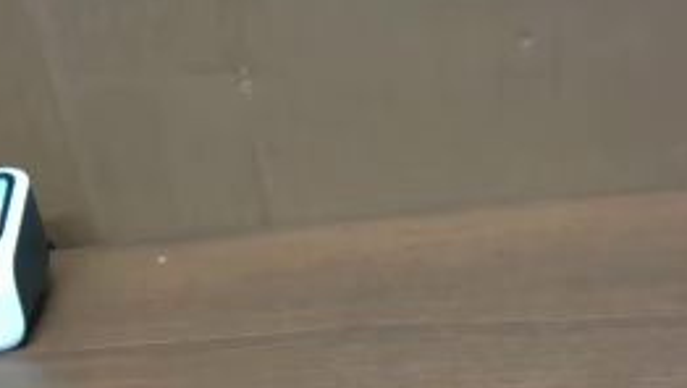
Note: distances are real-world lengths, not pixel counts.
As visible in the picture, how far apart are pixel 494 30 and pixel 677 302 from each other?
213 mm

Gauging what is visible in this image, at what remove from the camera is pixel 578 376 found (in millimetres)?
421

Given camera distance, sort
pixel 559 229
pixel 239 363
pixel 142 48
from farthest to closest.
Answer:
pixel 142 48
pixel 559 229
pixel 239 363

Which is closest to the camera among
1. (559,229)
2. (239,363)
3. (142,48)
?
(239,363)

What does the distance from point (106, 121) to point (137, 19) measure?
0.084 m

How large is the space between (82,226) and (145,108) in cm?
12.1

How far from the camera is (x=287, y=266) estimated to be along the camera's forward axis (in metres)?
0.582

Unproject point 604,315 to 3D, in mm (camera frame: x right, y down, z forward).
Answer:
(137, 66, 468)

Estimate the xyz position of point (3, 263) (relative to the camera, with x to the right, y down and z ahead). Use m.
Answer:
(-0.216, 0.043, 0.518)

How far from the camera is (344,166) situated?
0.629 m

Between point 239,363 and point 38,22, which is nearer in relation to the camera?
point 239,363

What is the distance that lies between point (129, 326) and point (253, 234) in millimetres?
140

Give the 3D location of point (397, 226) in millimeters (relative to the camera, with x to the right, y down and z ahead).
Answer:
(36, 24, 614)

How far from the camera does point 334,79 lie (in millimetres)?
606

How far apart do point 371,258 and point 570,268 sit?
12.8cm

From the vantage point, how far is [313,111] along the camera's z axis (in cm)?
61.6

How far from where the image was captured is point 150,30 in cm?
60.7

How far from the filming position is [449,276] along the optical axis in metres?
0.535

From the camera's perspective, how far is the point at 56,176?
0.665 metres

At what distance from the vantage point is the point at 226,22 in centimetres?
59.9

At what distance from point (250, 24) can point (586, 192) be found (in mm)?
259

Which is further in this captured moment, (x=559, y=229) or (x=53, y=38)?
(x=53, y=38)
